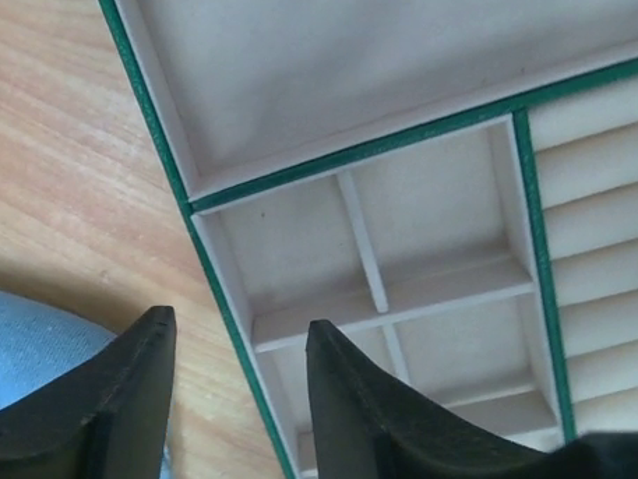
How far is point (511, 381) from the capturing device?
208 millimetres

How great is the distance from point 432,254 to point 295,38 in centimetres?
7.6

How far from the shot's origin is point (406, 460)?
0.065 metres

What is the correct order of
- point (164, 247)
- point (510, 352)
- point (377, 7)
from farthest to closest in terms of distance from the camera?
1. point (510, 352)
2. point (164, 247)
3. point (377, 7)

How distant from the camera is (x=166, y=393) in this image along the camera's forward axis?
0.422 feet

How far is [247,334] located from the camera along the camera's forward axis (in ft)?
0.584

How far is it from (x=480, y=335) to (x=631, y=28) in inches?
3.80

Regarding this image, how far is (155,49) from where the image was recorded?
16.0cm

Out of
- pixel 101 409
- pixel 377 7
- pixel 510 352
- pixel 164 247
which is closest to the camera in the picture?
pixel 101 409

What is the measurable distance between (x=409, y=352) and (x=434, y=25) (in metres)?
0.101

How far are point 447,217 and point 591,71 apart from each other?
0.175ft

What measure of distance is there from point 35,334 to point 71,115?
0.065m

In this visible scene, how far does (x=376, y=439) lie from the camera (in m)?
0.076

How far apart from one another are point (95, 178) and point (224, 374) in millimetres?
78

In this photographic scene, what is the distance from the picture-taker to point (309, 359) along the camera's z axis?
0.443 ft

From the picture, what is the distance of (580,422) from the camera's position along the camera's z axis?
194 millimetres

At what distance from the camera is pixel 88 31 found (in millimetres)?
159

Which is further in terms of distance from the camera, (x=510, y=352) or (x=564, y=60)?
(x=510, y=352)

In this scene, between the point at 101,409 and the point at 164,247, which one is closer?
the point at 101,409

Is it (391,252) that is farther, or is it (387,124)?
(391,252)

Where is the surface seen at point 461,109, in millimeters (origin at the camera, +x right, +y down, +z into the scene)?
(35, -32, 155)

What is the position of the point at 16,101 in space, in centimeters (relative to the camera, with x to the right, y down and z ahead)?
(-8.7, -4.0, 16.4)

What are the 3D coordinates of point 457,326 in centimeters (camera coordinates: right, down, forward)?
(4.3, 2.8, 19.9)
